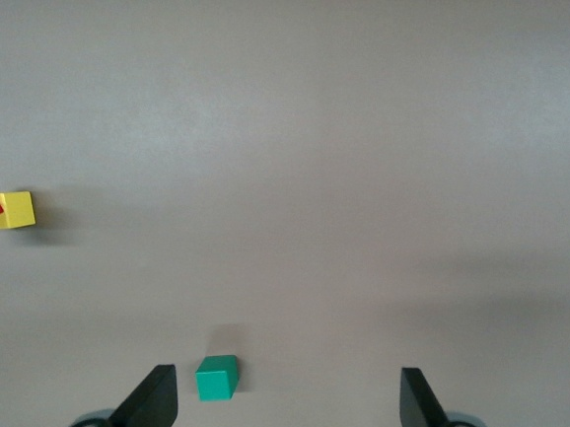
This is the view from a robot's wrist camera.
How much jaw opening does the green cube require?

Measured across, the green cube comes to 6.7cm.

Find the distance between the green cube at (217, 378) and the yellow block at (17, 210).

The vector from the green cube to the yellow block has a length of 38.0cm.

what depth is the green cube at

The distance from the camera to the green cube comes out to 57.0cm.

